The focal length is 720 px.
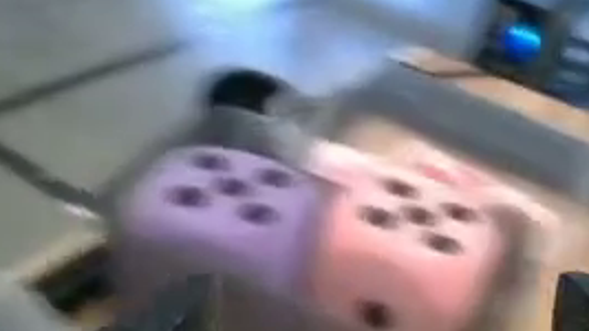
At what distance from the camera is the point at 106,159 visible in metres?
2.078

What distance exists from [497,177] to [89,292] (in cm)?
33.6

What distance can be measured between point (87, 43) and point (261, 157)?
245.7 cm

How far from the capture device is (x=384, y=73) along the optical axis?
0.638 meters

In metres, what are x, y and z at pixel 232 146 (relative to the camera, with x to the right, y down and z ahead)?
(-0.034, -0.010, 0.403)

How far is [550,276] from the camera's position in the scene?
0.473 meters

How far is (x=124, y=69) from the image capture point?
2582 mm

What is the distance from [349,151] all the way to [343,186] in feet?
0.584

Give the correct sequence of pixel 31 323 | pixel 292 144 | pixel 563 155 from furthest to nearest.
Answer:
pixel 563 155
pixel 292 144
pixel 31 323

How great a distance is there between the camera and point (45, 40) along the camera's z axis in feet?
8.733

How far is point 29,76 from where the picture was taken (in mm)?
2428

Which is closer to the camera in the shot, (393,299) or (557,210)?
(393,299)

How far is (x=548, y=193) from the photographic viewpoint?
51.8 cm

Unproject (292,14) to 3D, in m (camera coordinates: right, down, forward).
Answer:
(-0.006, -0.690, 3.301)

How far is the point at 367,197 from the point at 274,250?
0.205 feet

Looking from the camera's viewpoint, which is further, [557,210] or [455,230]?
[557,210]

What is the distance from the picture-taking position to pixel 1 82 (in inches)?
92.47
